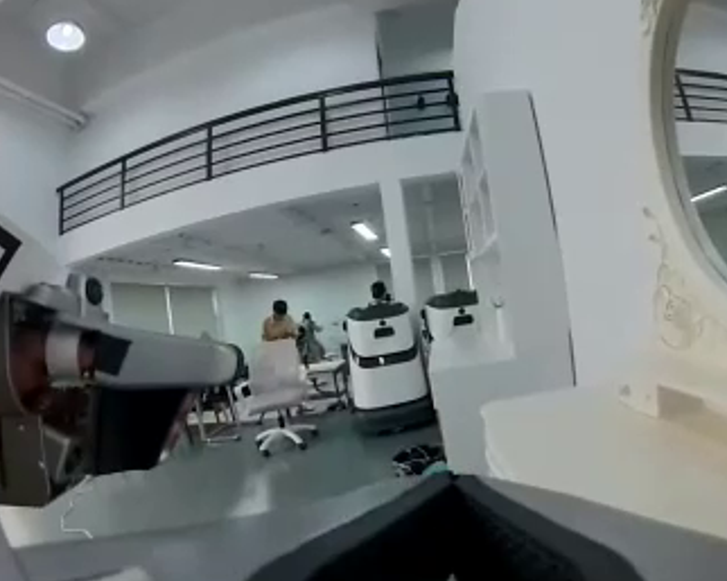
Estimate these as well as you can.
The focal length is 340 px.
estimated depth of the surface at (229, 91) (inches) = 157.8
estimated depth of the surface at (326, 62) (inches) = 148.3
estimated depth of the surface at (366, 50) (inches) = 144.8
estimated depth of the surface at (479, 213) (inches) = 64.0
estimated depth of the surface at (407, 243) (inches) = 130.5
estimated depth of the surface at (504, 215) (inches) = 49.8
